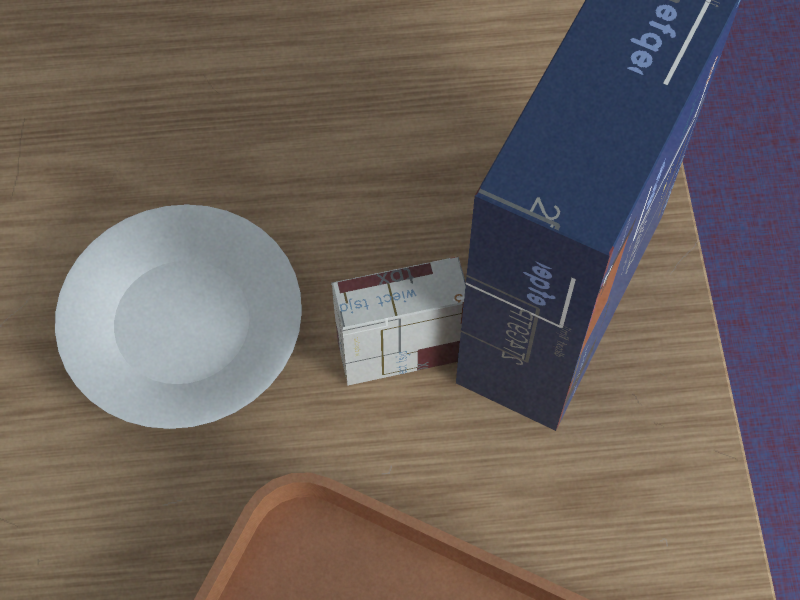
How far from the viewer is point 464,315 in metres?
0.693

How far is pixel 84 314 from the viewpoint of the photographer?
2.576ft

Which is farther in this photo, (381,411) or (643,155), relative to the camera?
(381,411)

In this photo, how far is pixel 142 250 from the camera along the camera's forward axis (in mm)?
805

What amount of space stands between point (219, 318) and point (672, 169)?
272mm

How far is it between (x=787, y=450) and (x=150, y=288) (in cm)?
87.6

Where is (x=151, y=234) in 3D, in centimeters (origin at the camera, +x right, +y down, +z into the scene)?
(-14.7, -3.9, 80.7)

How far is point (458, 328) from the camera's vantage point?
29.16 inches

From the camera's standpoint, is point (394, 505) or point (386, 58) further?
point (386, 58)

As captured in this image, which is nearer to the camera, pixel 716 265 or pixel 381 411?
pixel 381 411

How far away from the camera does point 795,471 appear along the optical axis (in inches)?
56.78

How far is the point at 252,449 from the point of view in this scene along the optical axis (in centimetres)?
76.3

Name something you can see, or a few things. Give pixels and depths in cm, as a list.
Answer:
- plate (178, 316): 79.3 cm

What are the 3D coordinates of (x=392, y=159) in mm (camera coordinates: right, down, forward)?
(-5, -87, 843)

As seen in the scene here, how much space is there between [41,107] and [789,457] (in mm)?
918

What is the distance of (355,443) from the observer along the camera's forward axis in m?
0.764

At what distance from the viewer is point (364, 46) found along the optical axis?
0.879 meters

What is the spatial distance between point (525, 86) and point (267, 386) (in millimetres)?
262
